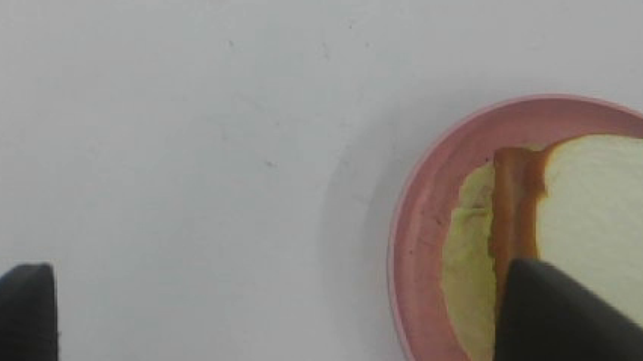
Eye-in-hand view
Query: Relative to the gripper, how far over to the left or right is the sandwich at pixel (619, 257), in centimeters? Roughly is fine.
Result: right by 17 cm
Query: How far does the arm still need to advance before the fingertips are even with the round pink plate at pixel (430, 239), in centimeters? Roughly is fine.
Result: 25 cm
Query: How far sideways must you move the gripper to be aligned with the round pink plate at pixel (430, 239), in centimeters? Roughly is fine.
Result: right by 9 cm
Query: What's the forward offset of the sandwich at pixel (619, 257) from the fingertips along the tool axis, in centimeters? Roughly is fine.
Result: 21 cm
